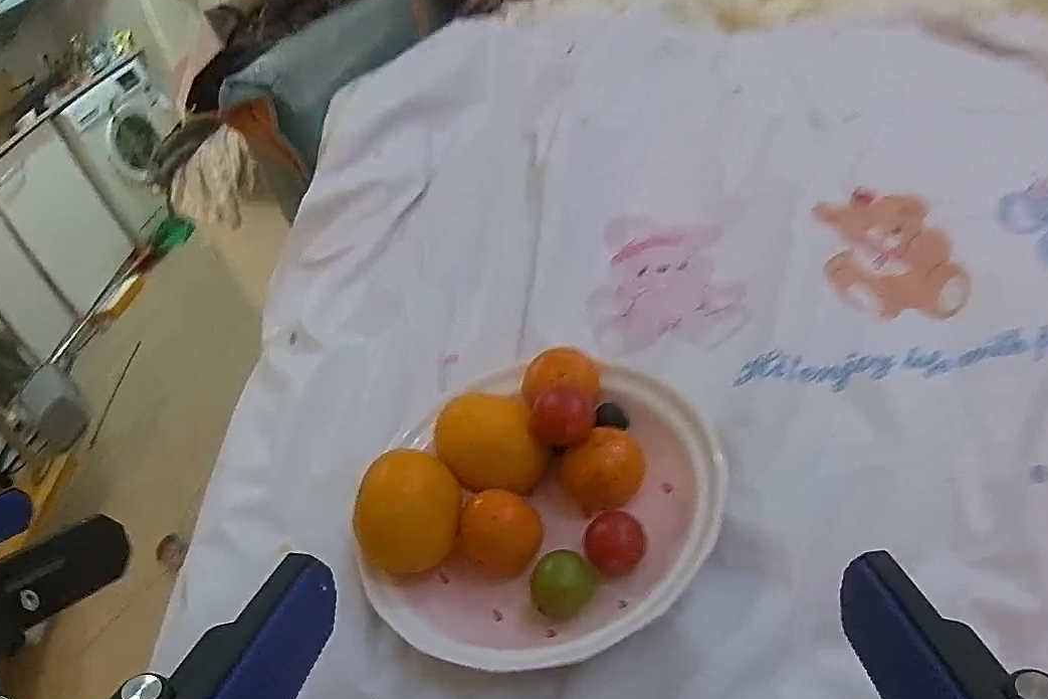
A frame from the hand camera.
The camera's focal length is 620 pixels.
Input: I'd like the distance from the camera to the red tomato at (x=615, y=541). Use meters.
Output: about 0.29 meters
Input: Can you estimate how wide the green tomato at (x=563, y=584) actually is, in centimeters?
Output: about 3 centimeters
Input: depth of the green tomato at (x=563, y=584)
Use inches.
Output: about 11 inches
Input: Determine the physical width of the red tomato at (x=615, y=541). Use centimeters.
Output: about 3 centimeters
